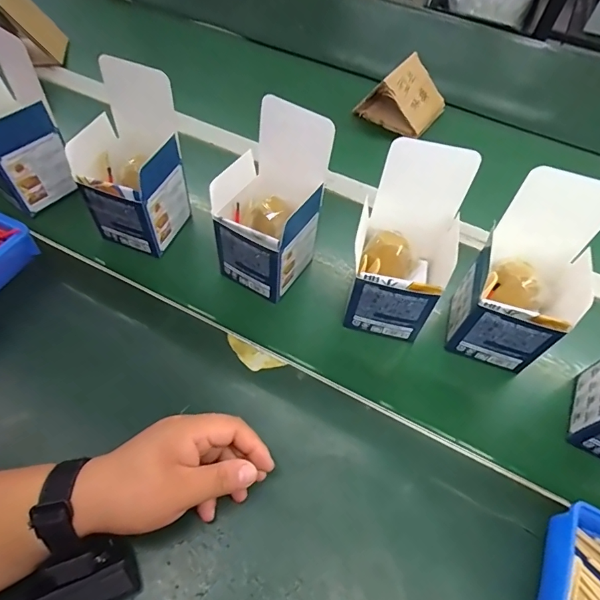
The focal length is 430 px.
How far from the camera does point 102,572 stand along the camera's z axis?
300 millimetres

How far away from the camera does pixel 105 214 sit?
0.475m

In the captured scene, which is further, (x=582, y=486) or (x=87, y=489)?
(x=582, y=486)

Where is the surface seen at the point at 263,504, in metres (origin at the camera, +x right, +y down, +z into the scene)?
(-0.032, 0.179, 0.374)

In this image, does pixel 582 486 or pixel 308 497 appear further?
pixel 582 486

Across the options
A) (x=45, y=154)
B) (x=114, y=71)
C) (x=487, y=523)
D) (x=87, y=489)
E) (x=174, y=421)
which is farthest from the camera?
(x=45, y=154)

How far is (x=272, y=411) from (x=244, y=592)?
149 mm

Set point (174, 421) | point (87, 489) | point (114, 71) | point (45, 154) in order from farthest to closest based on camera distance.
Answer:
point (45, 154) > point (114, 71) > point (174, 421) > point (87, 489)

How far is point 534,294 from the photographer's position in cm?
41.3

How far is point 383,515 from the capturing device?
14.66 inches

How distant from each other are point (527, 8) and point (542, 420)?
8.189ft

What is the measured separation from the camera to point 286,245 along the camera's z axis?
41.9cm

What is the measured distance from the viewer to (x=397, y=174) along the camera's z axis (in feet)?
1.309

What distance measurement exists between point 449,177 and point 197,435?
31.1 cm

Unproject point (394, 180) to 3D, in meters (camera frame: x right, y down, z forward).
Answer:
(0.090, -0.113, 0.403)

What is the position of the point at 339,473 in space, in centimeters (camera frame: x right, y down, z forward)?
(3.6, 16.0, 39.5)

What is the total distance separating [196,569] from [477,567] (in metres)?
0.226

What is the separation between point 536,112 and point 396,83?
0.283 meters

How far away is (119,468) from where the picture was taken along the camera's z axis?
12.06 inches

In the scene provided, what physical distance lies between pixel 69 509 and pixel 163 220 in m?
0.308

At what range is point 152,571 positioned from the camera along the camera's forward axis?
0.330 meters

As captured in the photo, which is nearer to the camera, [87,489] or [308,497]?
[87,489]

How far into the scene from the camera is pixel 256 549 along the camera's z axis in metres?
0.353
